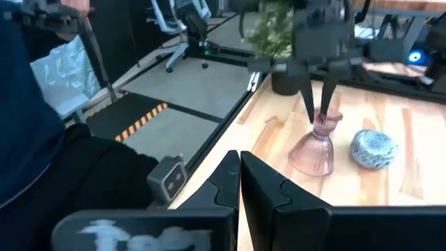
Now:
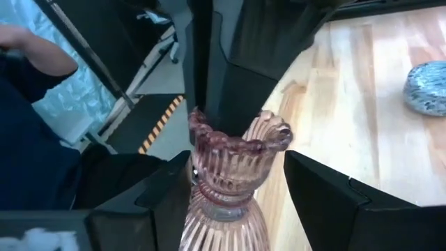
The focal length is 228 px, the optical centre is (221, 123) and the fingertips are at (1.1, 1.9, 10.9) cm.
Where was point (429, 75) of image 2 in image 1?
[368, 138]
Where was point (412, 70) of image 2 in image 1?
[359, 132]
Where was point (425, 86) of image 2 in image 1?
[363, 144]
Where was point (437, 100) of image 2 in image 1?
[369, 155]
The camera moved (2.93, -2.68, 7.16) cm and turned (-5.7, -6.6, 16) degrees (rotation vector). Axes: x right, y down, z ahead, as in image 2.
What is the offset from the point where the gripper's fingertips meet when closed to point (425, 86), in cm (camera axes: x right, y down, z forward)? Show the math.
Same point in image 1: (363, 144)
Lens distortion: small
With the camera's turn undone = (363, 144) rotated by (5.7, 6.6, -16) degrees = (400, 75)
Disparity in x = 400 - 425 = -25 px
Pixels from centre = 400 - 221 = 179 px
Depth = (focal length * move right - pixels from centre * move ahead) / disparity = (228 * 2.93 - 179 * 7.16) / (-25) = (668.04 - 1281.64) / (-25) = -613.6 / (-25) = 24.5 cm
Right of the camera ≈ 22.2 cm
Down from the camera ≈ -4.0 cm
From the fingertips = (right, down, depth) - fingertips = (22.2, -4.0, 24.5) - (1.1, 1.9, 10.9) = (21.1, -5.9, 13.6) cm
Between the fingers? no
